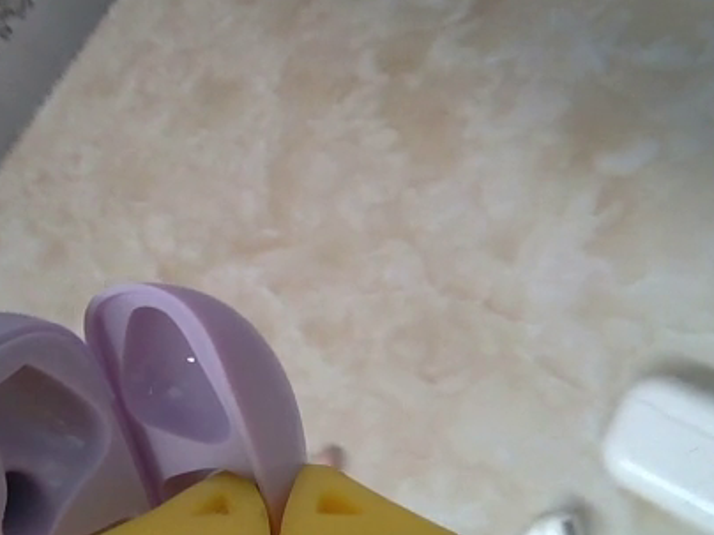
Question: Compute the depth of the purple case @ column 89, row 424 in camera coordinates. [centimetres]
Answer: 9.6 cm

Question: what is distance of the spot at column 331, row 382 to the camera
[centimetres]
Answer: 35.9 cm

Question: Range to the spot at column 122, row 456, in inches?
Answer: 3.9 in

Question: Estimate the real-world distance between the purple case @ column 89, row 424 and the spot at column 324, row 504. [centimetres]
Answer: 3.7 cm

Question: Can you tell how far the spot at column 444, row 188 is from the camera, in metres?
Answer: 0.372 m

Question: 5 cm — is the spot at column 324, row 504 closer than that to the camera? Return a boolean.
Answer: false

